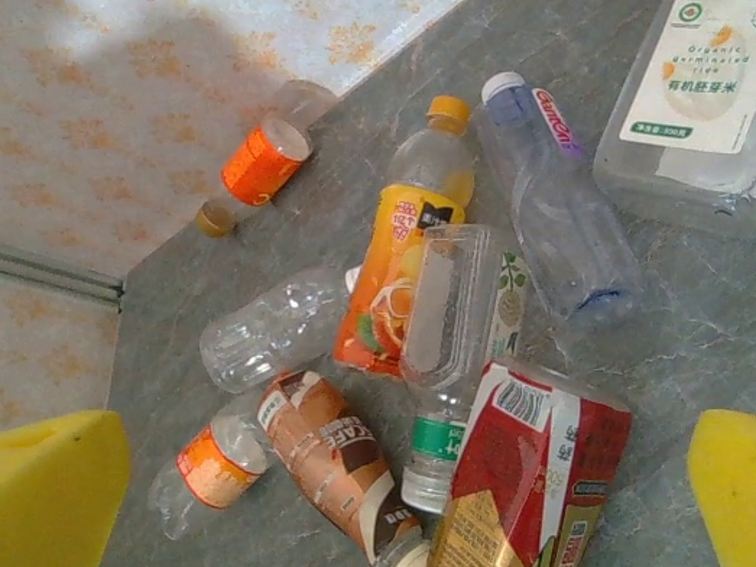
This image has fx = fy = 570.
Input: Is the red carton located at (542, 444) most distant from the left or right edge of the photo?
Output: left
Input: If the slim blue-lettered bottle located at (584, 271) started tipping sideways toward the orange juice bottle located at (431, 171), which side of the slim blue-lettered bottle located at (584, 271), right or left as the camera sees it, would need a brace?
Output: left
Input: After a horizontal mirror of the image, is the slim blue-lettered bottle located at (584, 271) found to the left or right of the orange juice bottle located at (431, 171)?
Output: left
